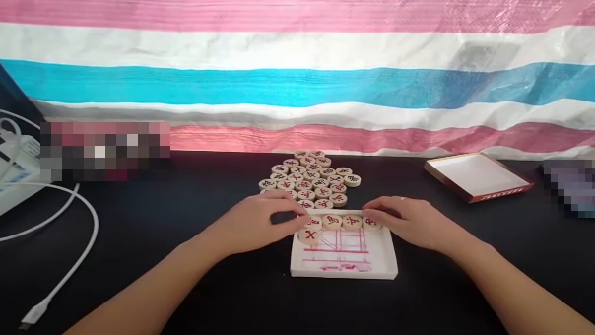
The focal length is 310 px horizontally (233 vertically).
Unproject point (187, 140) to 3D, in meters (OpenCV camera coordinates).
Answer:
(-0.191, -0.060, 0.580)

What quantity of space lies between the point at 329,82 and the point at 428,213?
26.3 cm

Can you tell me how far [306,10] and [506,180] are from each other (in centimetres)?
43.0

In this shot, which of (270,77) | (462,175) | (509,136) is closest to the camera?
(270,77)

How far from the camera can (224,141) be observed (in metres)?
0.58

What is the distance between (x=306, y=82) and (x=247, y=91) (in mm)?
86

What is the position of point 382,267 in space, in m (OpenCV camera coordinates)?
(0.099, 0.153, 0.343)

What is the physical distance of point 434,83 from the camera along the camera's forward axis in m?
0.42

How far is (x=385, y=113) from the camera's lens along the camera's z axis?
0.48 metres

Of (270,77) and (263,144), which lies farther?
(263,144)

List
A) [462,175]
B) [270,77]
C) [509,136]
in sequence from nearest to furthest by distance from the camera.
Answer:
[270,77], [462,175], [509,136]

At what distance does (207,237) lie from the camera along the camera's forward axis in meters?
0.32

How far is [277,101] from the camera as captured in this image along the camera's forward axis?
1.560 feet

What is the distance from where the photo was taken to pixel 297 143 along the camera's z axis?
1.866 feet

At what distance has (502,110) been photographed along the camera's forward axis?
1.544 ft

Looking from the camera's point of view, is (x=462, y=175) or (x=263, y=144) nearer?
(x=462, y=175)

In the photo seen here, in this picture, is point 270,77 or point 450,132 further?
point 450,132

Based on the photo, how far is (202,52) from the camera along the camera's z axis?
406mm

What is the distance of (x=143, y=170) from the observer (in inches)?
22.71

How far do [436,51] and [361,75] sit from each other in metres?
0.10

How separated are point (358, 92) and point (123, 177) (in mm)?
436

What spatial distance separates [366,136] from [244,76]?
0.732ft

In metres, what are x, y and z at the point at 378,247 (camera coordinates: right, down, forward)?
(0.102, 0.132, 0.374)
